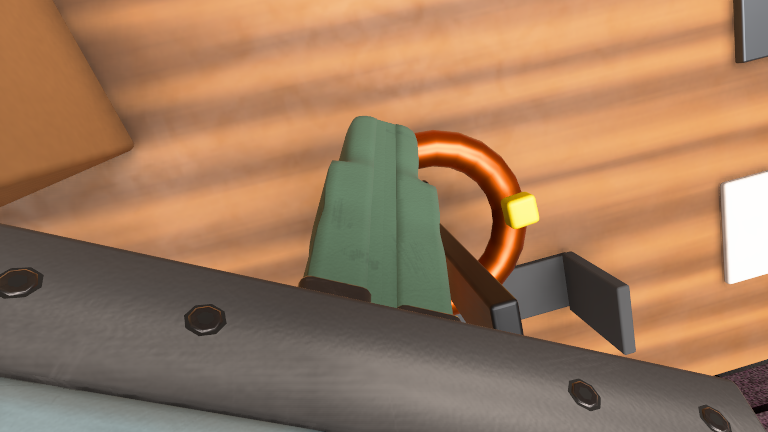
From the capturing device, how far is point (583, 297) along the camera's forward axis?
0.41 m

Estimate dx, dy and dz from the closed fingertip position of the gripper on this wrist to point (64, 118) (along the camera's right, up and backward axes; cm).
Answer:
(-18.0, 3.5, -12.8)

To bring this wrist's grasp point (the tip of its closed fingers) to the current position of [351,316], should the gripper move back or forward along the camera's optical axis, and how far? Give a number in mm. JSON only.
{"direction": "back", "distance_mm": 86}

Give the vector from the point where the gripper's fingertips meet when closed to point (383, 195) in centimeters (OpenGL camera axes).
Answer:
(0.2, -1.6, 3.7)

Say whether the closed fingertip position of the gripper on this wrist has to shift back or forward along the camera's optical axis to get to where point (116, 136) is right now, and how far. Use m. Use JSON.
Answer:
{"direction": "forward", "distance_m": 0.185}

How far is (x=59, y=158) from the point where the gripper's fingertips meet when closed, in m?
0.20

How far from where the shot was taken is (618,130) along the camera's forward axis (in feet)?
1.36

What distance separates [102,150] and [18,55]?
6.7 cm

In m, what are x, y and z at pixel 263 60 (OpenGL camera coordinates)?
(-0.089, 0.115, -0.364)

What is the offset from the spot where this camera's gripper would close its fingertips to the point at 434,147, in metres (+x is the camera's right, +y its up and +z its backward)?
(0.032, 0.019, -0.133)

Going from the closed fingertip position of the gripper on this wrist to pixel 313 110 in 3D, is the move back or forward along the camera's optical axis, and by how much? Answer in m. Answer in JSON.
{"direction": "forward", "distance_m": 0.226}

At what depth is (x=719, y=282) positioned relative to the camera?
1.530ft

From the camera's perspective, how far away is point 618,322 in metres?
0.36

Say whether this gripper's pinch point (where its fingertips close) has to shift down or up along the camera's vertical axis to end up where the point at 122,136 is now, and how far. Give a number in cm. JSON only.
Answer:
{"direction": "up", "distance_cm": 3.5}

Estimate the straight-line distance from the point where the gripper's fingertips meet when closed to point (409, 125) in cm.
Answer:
24.5

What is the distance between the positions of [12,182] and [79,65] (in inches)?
5.78

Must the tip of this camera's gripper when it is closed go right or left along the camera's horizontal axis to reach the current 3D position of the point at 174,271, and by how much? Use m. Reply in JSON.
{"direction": "left", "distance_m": 0.025}

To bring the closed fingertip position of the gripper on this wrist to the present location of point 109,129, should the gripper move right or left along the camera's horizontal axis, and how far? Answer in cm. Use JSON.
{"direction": "left", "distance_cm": 18.3}

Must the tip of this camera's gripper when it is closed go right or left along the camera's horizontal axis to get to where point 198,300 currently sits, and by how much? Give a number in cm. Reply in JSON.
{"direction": "left", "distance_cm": 2.1}

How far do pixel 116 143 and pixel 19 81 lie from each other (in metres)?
0.08
